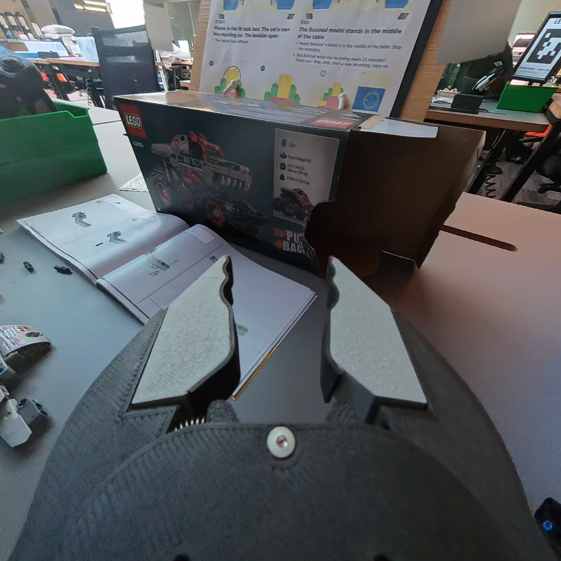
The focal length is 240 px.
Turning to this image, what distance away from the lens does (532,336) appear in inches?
8.47

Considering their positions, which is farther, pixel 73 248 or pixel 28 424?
pixel 73 248

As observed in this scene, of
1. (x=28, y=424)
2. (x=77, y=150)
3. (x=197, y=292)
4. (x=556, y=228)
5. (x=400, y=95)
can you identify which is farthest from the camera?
(x=77, y=150)

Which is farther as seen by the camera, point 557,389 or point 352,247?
point 352,247

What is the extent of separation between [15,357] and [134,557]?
22.2 centimetres

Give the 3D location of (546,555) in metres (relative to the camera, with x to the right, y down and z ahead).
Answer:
(0.045, 0.046, 0.040)

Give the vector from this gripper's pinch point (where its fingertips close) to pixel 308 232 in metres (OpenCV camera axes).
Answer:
(0.028, -0.033, 0.081)

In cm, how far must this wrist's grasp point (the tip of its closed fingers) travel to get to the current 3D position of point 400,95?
25.8

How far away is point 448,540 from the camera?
0.125 ft

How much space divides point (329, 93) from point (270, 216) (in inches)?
7.21

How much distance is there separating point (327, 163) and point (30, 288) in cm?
31.3

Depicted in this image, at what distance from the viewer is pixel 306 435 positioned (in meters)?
0.051

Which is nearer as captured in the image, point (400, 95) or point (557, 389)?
point (557, 389)

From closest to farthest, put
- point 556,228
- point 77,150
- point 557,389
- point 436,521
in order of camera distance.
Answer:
point 436,521 → point 557,389 → point 556,228 → point 77,150

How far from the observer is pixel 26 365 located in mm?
182

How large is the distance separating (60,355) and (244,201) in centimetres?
20.9

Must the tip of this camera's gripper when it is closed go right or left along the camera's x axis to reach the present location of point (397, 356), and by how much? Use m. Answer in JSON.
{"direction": "right", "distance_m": 0.037}

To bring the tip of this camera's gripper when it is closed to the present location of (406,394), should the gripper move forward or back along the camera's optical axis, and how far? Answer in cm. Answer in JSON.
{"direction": "back", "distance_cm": 8.9}

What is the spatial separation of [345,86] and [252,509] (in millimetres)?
372

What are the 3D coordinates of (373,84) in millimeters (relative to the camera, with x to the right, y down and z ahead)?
(106, -224, 269)

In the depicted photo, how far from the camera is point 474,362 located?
0.643ft

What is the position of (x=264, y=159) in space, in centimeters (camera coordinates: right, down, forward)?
(-1.4, -10.8, 21.0)

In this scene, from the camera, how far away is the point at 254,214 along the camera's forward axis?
0.835 ft

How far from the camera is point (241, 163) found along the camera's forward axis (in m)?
0.223

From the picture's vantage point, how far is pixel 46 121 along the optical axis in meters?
0.354

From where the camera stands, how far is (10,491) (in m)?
0.132

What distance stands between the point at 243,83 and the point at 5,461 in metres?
0.444
